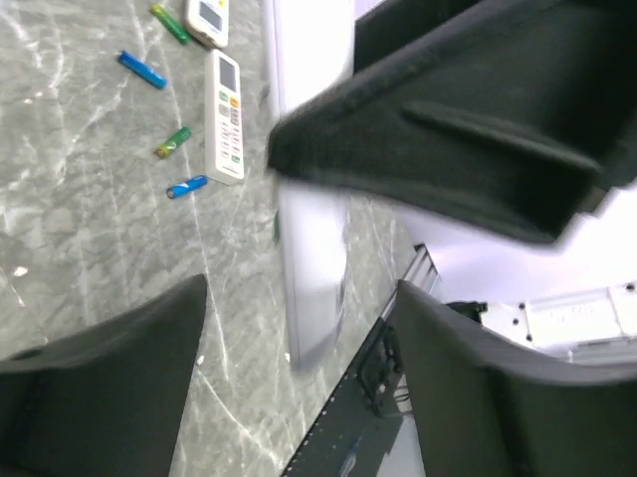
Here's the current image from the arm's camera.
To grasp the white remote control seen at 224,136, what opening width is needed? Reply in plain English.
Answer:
Something like 3.8 cm.
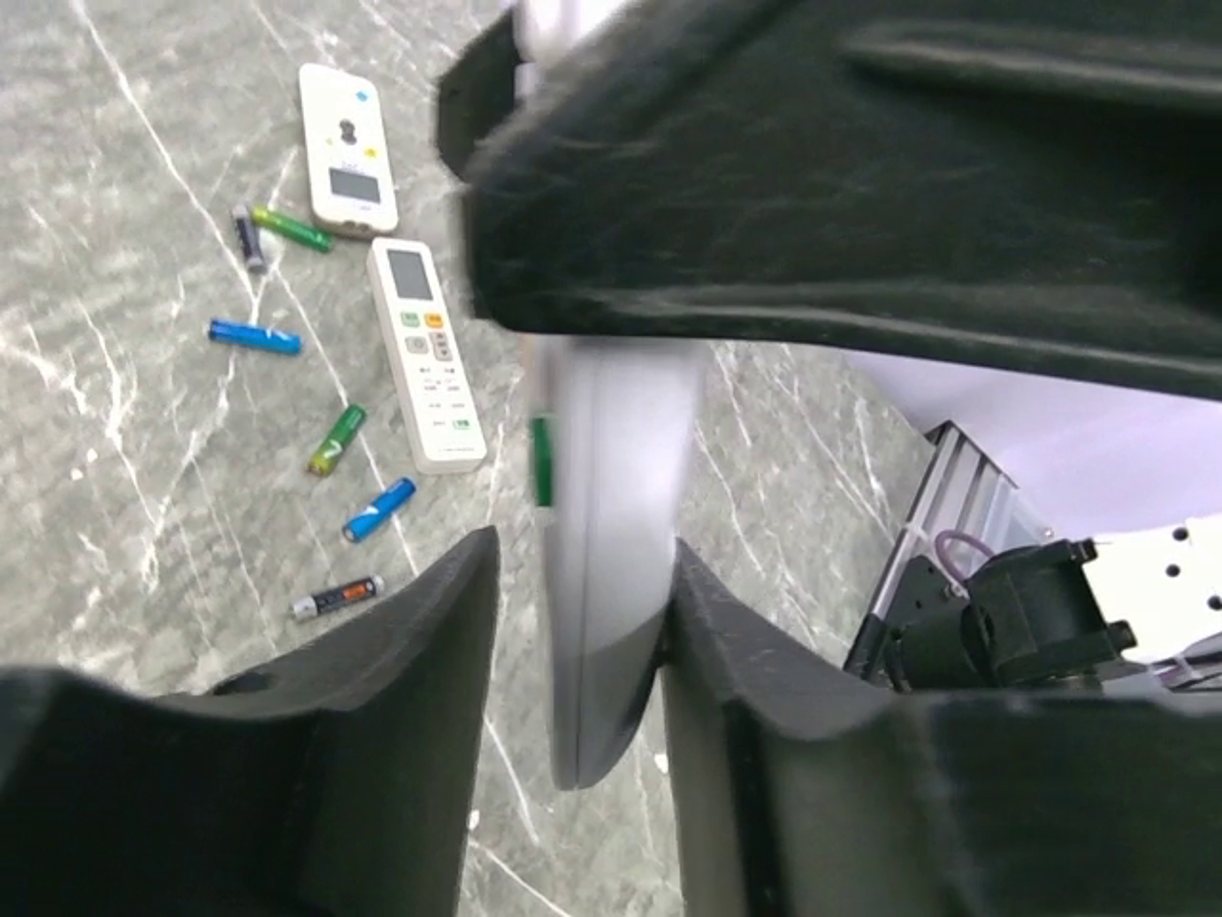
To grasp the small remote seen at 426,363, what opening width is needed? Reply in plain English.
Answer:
Something like 3.8 cm.
